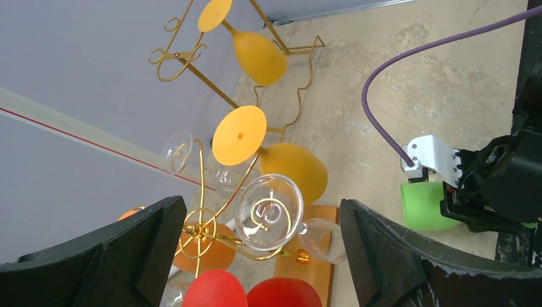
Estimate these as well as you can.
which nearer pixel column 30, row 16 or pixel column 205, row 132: Pixel column 30, row 16.
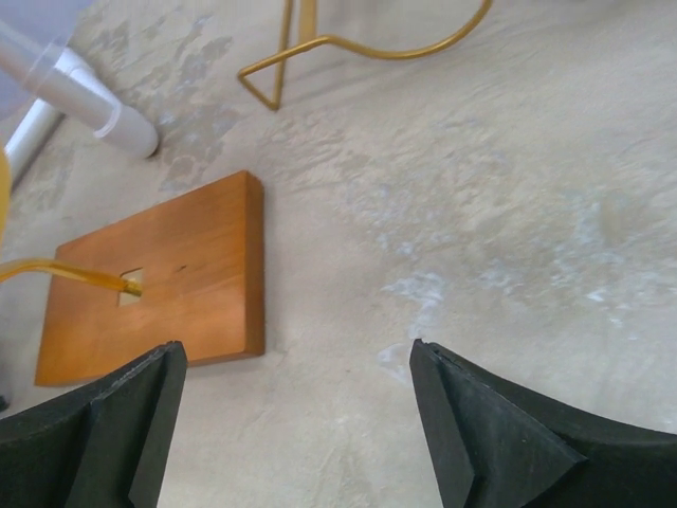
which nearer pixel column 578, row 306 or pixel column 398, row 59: Pixel column 578, row 306.
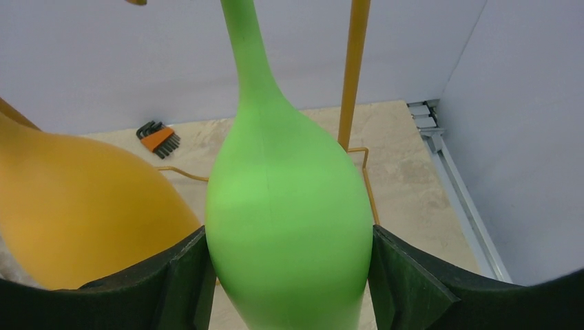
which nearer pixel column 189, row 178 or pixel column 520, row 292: Pixel column 520, row 292.
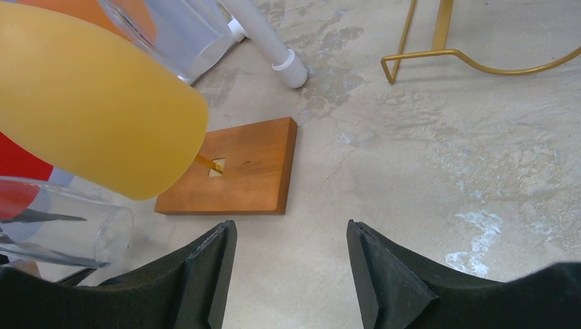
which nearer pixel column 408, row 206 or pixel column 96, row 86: Pixel column 96, row 86.
